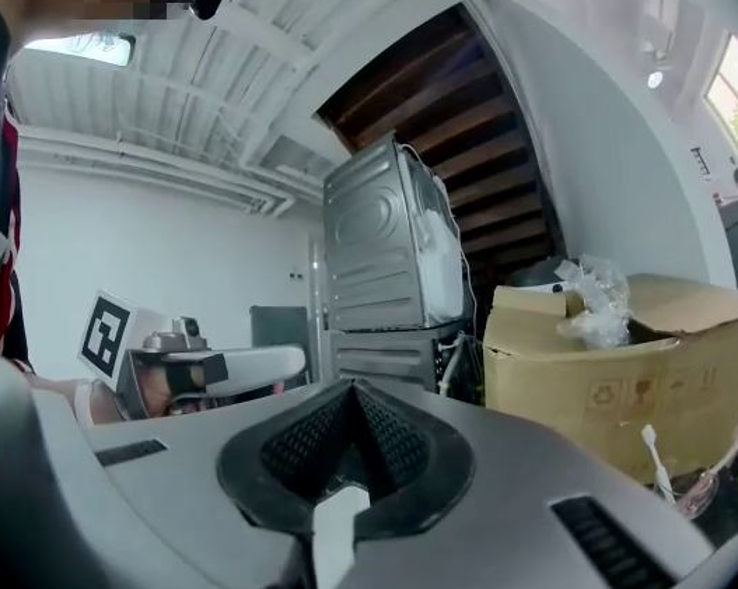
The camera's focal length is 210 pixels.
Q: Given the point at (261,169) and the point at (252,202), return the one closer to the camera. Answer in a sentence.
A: The point at (261,169) is nearer.
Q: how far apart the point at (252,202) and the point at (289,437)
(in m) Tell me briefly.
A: About 2.534 metres.
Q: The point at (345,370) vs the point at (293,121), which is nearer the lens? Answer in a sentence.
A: The nearer one is the point at (345,370).
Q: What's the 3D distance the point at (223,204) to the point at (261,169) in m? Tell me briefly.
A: approx 0.679 metres
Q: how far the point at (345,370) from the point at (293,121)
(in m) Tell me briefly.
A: Around 1.675 metres, point to point.
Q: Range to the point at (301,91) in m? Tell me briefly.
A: Roughly 0.970 metres.
